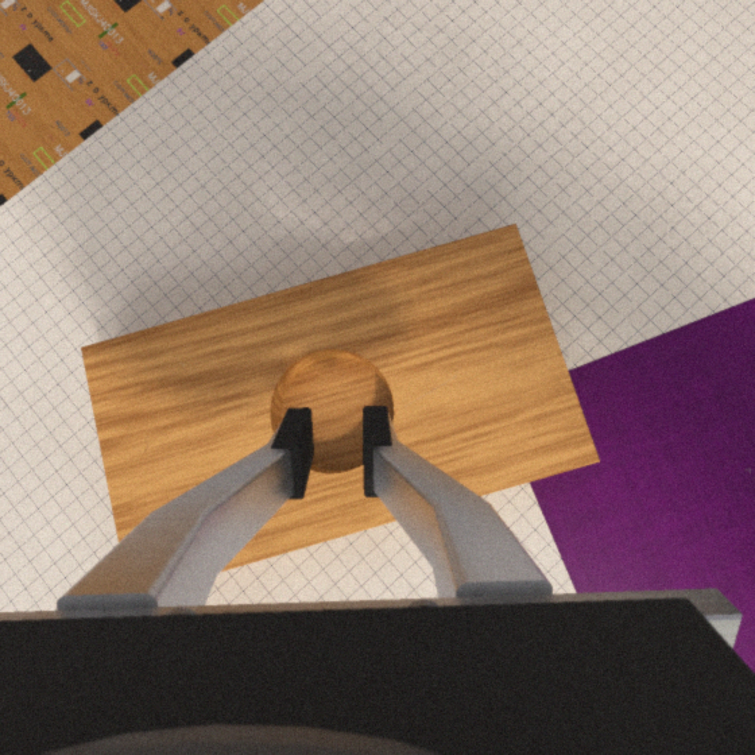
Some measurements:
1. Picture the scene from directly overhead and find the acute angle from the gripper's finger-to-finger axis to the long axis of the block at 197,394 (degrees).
Approx. 15 degrees.
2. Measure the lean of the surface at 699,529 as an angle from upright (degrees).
Approx. 90 degrees.
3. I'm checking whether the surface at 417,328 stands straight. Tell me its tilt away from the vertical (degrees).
Approx. 90 degrees.
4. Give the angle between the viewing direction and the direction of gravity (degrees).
Approx. 8 degrees.
